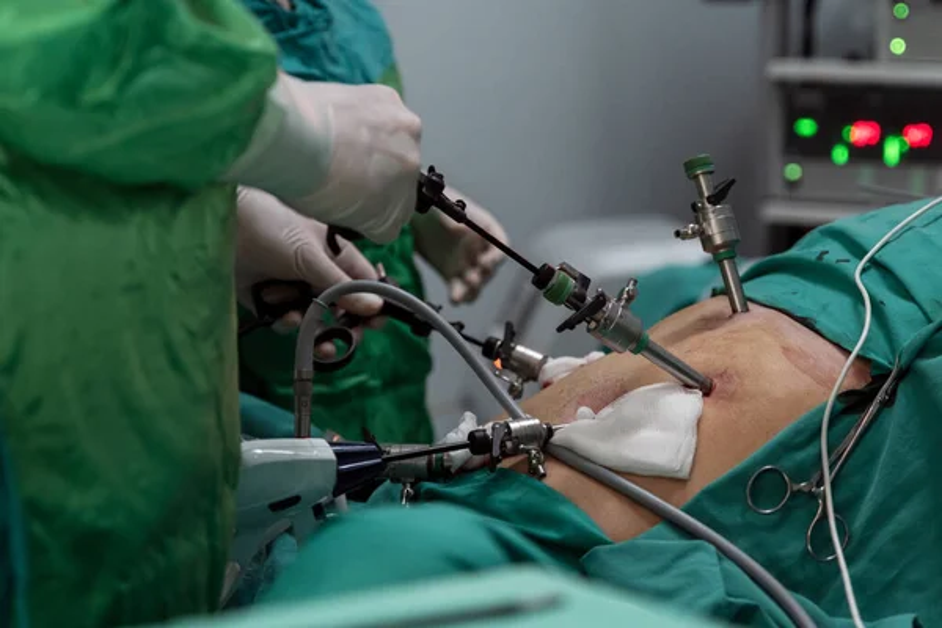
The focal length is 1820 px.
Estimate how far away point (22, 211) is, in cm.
91.5
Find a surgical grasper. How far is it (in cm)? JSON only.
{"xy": [836, 468], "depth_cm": 113.1}
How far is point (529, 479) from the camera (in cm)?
114.4
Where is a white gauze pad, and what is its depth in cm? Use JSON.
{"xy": [639, 432], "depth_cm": 114.2}
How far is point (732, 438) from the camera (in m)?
1.147
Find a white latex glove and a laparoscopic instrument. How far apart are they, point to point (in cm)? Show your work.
White latex glove: at (336, 154), depth ≈ 103.5 cm
Laparoscopic instrument: at (346, 338), depth ≈ 132.7 cm
Offset in the image plane ≈ 10.9 cm
Depth offset = 132.7 − 103.5 = 29.2 cm
Straight-line distance = √(offset in the image plane² + depth offset²) = √(10.9² + 29.2²) = 31.2 cm
